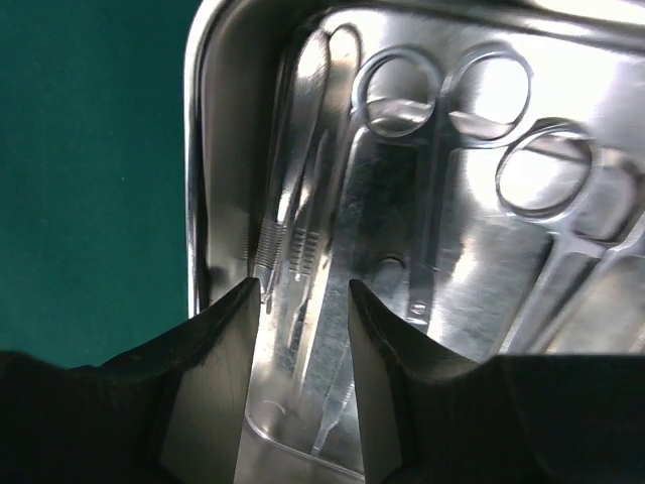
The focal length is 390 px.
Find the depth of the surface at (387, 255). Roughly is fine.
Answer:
15 centimeters
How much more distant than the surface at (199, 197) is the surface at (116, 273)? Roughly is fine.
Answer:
5 centimeters
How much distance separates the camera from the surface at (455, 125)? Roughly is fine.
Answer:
12 centimeters
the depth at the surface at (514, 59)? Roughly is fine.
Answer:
11 centimeters
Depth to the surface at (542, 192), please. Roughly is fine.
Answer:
12 centimeters
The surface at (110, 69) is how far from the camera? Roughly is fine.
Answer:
14 centimeters
